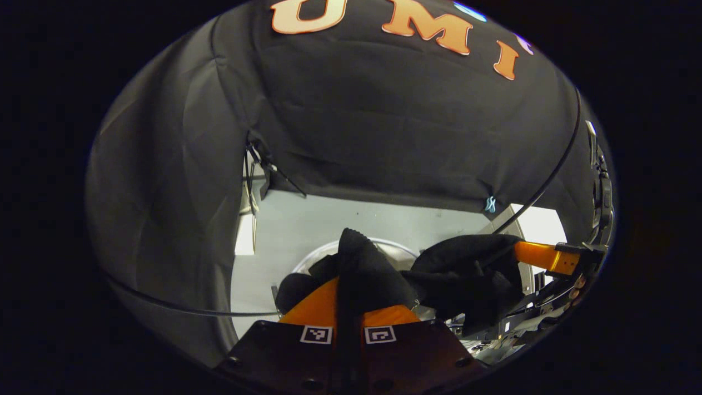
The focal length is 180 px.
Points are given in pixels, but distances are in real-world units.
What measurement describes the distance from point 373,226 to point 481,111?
0.958 metres

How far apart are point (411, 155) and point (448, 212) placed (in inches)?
24.65

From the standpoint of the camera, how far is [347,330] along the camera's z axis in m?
0.072

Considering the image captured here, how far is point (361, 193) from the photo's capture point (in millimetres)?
1144

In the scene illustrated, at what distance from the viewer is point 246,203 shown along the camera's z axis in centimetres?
100.3

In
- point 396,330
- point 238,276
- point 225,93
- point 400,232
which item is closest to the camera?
point 396,330

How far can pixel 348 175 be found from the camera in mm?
1046

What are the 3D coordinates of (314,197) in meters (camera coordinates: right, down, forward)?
(-0.241, 0.002, 1.166)

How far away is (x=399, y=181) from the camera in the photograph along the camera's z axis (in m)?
1.042

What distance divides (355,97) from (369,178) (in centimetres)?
54.5

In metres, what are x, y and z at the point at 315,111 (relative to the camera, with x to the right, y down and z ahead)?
(-0.161, -0.453, 0.725)

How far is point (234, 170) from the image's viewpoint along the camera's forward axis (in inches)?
31.48

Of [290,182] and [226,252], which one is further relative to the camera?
[290,182]

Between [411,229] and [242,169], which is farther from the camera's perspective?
[411,229]

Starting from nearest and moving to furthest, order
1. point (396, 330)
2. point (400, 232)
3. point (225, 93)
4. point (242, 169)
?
point (396, 330) < point (225, 93) < point (242, 169) < point (400, 232)

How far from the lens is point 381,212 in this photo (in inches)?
44.46

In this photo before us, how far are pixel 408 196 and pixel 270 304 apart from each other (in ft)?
3.598

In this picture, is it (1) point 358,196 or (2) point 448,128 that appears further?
(1) point 358,196

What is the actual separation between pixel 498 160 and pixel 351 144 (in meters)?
0.900

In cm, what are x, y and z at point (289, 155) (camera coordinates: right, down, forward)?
(-35.1, -27.5, 95.4)

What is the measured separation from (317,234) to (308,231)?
0.059 m

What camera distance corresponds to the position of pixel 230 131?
675mm

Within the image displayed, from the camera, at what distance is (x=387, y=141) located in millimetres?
826
